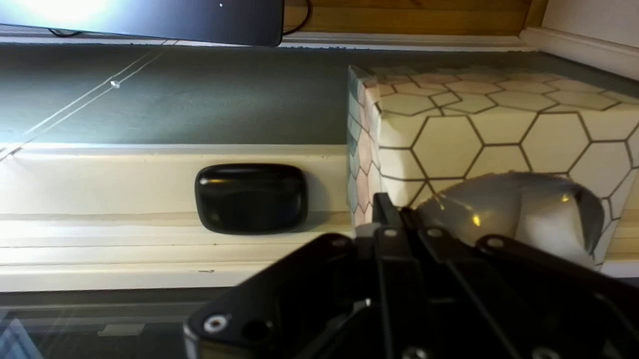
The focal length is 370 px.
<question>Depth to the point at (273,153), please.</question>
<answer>It's 30.3 centimetres away.</answer>
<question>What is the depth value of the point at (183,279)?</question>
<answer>Estimated at 27.7 centimetres.</answer>
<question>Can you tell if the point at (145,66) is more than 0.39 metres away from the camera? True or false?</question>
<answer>True.</answer>
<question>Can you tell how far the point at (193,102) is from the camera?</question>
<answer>Roughly 53.5 centimetres from the viewpoint.</answer>
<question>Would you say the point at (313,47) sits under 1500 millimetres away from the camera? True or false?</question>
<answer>True.</answer>
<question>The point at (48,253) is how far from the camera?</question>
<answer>Close to 29.4 centimetres.</answer>
